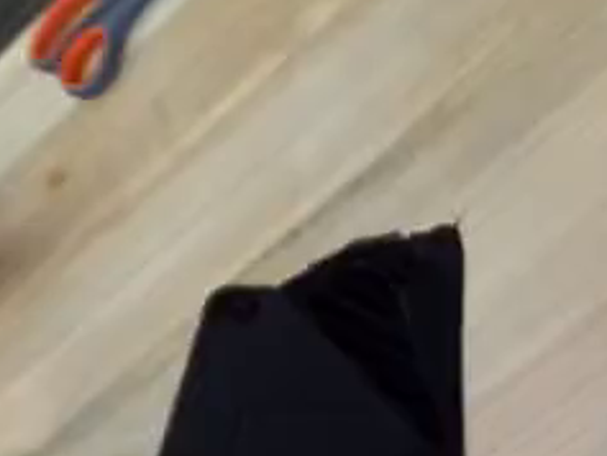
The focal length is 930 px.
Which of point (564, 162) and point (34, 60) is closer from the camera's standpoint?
point (564, 162)

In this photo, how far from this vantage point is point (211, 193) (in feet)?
1.812

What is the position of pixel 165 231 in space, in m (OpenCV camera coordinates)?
(-0.078, 0.002, 0.567)

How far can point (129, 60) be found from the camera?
62.0 centimetres

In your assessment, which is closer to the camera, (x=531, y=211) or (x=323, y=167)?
(x=531, y=211)

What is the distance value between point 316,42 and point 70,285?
21.4cm

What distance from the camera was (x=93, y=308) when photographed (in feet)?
1.924

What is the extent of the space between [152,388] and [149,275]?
6.5 centimetres

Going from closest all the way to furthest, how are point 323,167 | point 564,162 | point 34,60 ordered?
point 564,162
point 323,167
point 34,60

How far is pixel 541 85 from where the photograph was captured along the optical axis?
44.2 cm

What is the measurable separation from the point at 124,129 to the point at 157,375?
0.159 m

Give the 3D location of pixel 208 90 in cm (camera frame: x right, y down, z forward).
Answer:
(-5.5, -8.2, 57.2)

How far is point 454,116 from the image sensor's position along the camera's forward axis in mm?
467

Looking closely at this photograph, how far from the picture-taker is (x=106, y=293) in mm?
584

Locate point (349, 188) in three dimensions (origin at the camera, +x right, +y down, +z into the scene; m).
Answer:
(0.025, -0.021, 0.496)

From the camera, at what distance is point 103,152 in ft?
2.013

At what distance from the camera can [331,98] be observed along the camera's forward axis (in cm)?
51.6

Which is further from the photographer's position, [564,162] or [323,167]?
[323,167]

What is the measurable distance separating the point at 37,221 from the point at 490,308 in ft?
1.072

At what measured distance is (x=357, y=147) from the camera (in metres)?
0.499

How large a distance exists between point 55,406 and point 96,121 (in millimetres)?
176

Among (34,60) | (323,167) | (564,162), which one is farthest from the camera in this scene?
(34,60)

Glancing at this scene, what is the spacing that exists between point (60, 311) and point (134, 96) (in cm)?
13.9
